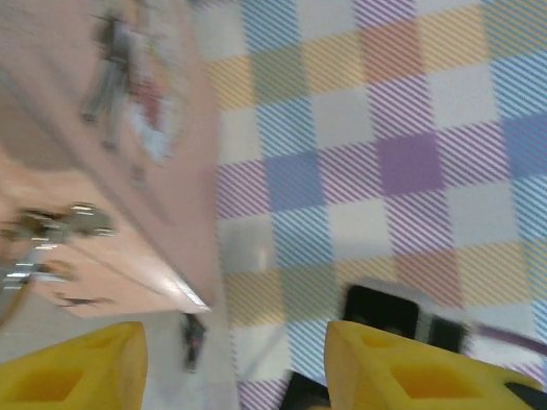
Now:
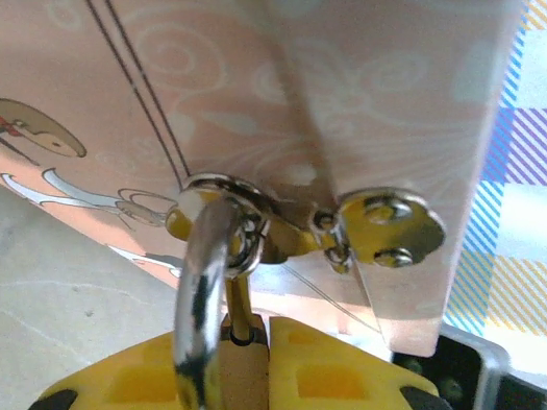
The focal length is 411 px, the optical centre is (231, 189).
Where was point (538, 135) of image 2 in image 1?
[336, 166]
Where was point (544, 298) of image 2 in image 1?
hidden
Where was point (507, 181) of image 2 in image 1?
[327, 203]
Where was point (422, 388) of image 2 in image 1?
on the gripper
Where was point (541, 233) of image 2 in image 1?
[358, 236]
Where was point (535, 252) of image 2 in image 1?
[359, 252]
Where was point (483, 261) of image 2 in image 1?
[328, 268]
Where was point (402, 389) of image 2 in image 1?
on the gripper
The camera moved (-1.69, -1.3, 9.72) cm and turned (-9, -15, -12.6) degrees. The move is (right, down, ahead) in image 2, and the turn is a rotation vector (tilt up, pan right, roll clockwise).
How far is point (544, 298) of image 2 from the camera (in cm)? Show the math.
In image 1: hidden, so can't triangulate
Depth by eye: about 47.1 cm
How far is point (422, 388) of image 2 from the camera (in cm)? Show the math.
In image 1: it moves with the camera, so can't triangulate
Depth by eye: about 6.3 cm
